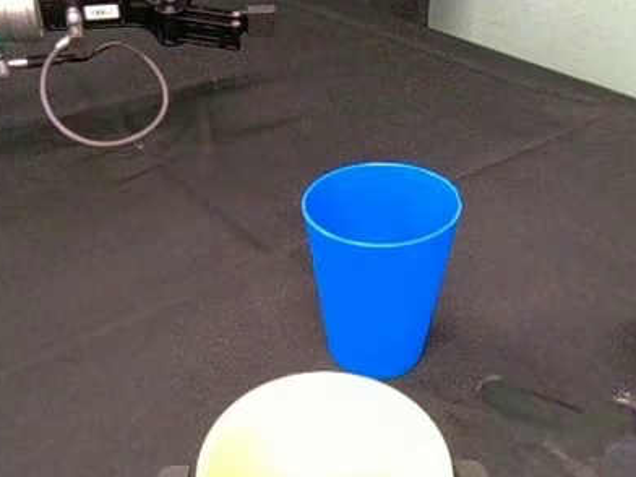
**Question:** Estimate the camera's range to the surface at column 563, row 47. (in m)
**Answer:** 0.886 metres

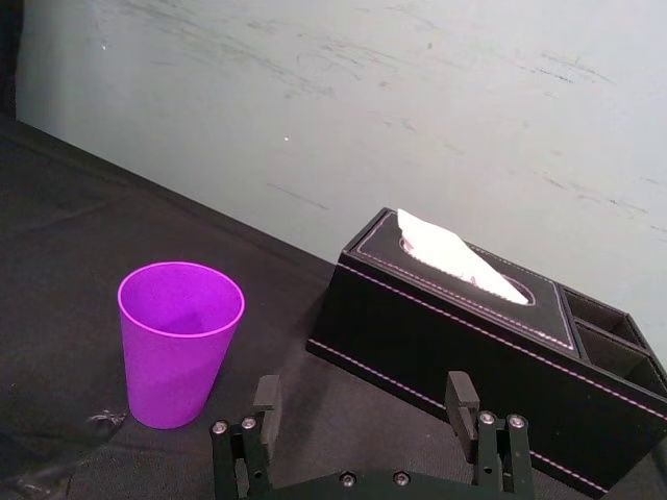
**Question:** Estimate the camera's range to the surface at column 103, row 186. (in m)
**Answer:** 0.452 metres

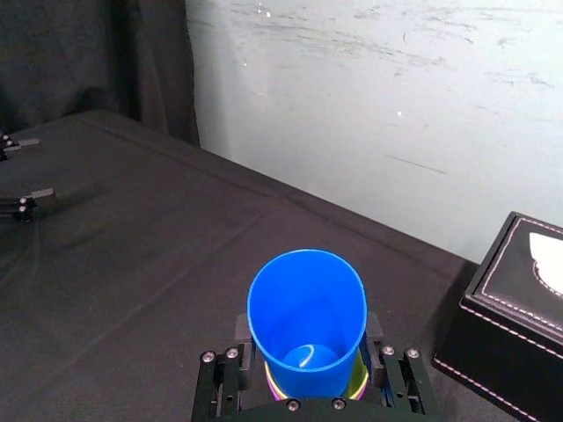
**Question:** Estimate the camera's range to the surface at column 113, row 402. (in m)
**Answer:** 0.281 metres

